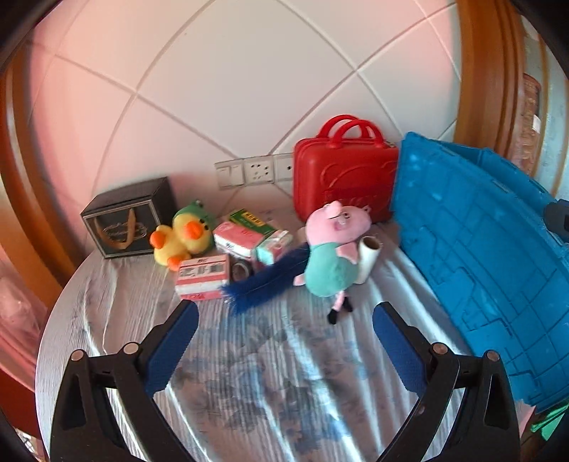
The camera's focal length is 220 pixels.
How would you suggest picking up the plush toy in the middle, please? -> Gently, by its soft body.
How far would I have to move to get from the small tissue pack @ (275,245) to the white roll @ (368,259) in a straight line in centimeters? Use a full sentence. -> The real-world distance between the small tissue pack @ (275,245) and the white roll @ (368,259) is approximately 18.7 centimeters.
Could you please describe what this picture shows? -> A robot's gripper is open over a pale, marble-patterned surface holding soft toys, small packets, a red case, a dark box and a large blue bin, with a light wall behind.
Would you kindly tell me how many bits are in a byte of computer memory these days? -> Eight bits.
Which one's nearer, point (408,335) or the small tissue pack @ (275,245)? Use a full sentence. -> Of point (408,335) and the small tissue pack @ (275,245), the lower depth value goes to point (408,335).
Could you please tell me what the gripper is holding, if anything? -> Nothing; it's empty.
